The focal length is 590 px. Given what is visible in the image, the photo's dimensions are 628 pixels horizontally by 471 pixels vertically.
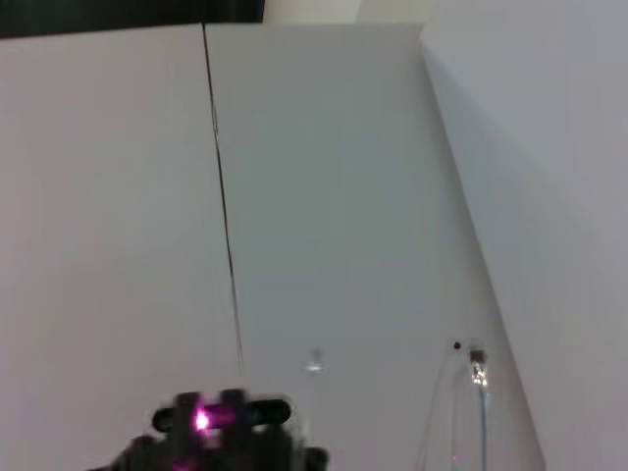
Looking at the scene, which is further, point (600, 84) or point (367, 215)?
point (367, 215)

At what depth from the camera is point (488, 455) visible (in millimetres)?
770

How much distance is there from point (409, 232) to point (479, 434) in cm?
29.1

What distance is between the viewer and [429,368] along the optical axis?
2.627ft

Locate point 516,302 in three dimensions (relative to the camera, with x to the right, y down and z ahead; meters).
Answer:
(0.260, 0.087, 0.794)

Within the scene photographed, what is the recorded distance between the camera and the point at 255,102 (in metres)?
0.920

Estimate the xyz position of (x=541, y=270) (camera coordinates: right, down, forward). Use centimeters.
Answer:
(27.0, 4.1, 73.4)

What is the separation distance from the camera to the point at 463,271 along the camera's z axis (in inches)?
33.96

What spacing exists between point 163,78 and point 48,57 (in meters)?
0.168

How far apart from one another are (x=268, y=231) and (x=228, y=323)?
144 mm

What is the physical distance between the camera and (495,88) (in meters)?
0.787

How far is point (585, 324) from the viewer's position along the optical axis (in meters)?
0.665

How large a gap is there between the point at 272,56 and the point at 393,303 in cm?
44.1

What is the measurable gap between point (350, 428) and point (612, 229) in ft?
1.279

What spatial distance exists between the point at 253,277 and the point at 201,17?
7.562 feet

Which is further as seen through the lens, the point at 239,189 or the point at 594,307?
the point at 239,189

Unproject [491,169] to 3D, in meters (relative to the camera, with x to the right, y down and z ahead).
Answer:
(0.234, -0.093, 0.819)

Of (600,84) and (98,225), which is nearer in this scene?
(600,84)

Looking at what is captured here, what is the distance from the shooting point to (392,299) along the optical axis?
830mm

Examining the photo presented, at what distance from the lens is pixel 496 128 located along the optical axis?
0.793 m

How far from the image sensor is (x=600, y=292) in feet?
2.084
